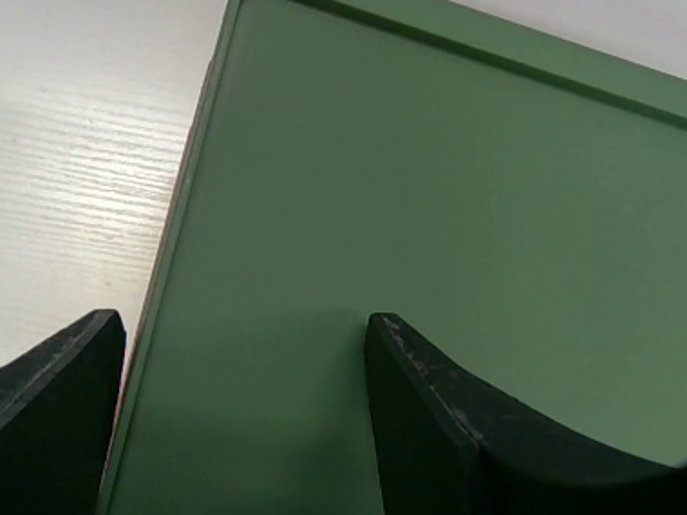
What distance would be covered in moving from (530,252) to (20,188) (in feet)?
0.879

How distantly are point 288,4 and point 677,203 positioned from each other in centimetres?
10.6

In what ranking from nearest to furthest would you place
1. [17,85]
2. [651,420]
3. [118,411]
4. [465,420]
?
[465,420] → [118,411] → [651,420] → [17,85]

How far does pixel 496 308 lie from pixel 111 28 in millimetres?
284

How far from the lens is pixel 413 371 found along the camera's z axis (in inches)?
4.32

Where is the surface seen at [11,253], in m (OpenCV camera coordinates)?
(-0.164, -0.002, 0.334)

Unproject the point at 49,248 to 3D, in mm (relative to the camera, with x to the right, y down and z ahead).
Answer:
(-147, -5, 339)

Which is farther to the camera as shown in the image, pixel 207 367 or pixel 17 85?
pixel 17 85

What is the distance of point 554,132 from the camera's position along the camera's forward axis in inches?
6.85

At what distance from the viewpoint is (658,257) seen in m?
0.178

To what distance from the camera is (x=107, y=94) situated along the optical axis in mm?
356

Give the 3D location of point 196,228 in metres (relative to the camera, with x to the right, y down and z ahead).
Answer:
(-0.031, -0.006, 0.148)

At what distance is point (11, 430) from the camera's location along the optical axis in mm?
85

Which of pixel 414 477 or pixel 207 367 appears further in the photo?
pixel 207 367

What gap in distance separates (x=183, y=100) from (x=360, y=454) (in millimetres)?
262

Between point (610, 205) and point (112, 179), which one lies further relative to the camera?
point (112, 179)

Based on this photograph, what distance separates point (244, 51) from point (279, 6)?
0.045 feet

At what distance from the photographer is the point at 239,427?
147 millimetres

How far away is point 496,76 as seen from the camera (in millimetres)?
172

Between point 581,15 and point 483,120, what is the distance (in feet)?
1.033

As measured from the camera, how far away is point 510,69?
17.3 centimetres

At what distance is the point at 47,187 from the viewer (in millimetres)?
343

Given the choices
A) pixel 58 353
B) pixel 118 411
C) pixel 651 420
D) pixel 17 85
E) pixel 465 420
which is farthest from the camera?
pixel 17 85
